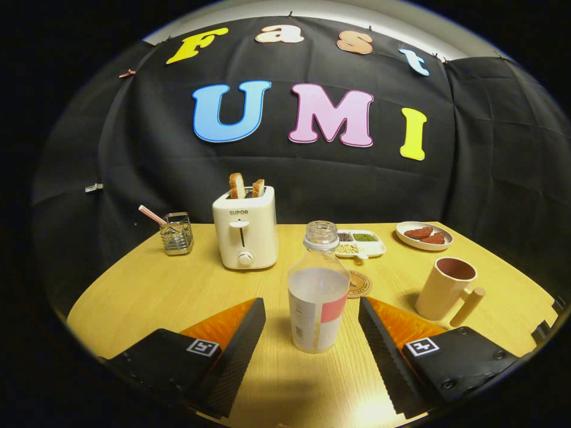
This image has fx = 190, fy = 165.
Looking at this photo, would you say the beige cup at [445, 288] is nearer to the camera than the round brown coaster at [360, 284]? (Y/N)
Y
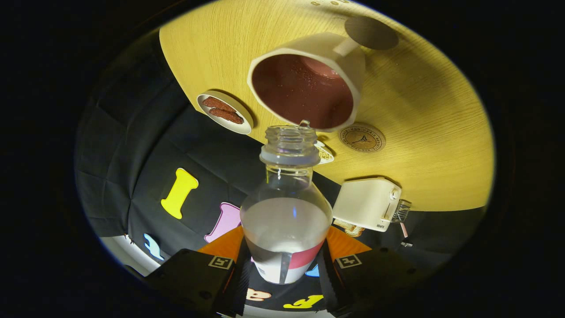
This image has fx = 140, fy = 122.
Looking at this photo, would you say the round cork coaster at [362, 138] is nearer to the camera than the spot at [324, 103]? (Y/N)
N
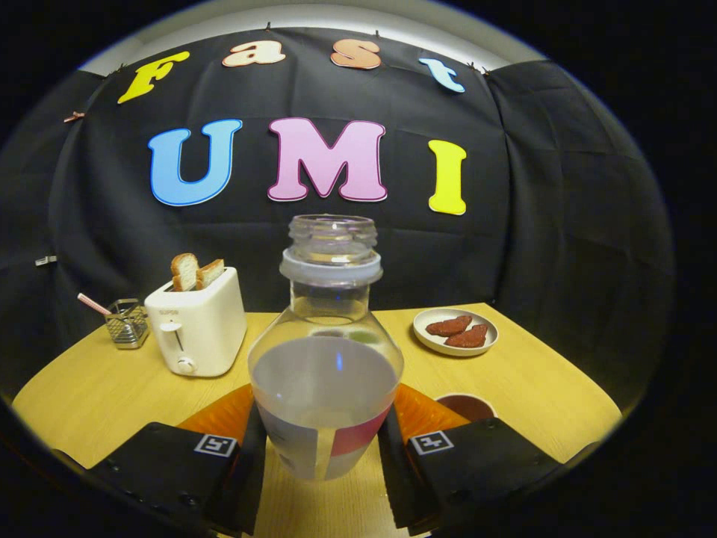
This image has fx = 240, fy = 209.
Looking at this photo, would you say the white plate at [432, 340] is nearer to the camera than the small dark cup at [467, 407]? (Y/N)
N
